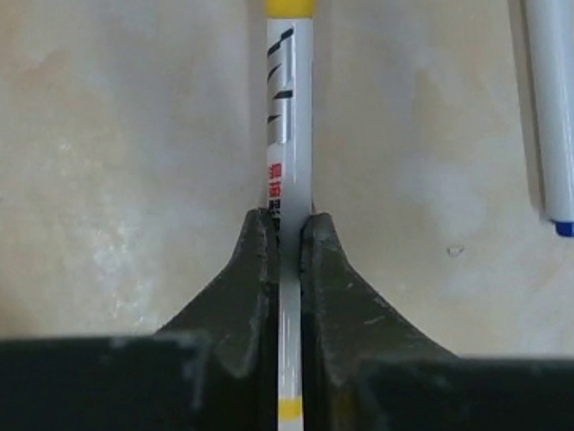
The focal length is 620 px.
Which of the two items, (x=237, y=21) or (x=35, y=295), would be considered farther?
(x=35, y=295)

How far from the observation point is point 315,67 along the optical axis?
0.472ft

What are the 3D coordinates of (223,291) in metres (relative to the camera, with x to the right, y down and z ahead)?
(-0.010, 0.012, 0.098)

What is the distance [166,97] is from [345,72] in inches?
1.71

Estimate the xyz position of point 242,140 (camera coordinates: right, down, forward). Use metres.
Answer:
(-0.011, -0.018, 0.151)

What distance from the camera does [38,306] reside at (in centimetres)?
16.9

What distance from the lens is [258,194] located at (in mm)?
155

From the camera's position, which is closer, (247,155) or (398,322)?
(398,322)

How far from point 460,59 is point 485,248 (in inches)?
1.90

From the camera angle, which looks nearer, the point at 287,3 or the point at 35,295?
the point at 287,3

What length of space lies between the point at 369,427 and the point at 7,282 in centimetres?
15.5

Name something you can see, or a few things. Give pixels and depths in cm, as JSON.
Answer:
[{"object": "blue-capped pen", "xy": [554, 72], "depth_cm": 13.4}]

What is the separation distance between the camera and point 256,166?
15.3cm

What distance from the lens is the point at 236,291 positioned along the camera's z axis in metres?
0.098

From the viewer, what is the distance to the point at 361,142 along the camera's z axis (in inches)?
5.89

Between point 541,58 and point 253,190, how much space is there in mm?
74

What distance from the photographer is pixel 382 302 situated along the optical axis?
93 millimetres

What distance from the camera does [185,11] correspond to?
14.1 centimetres
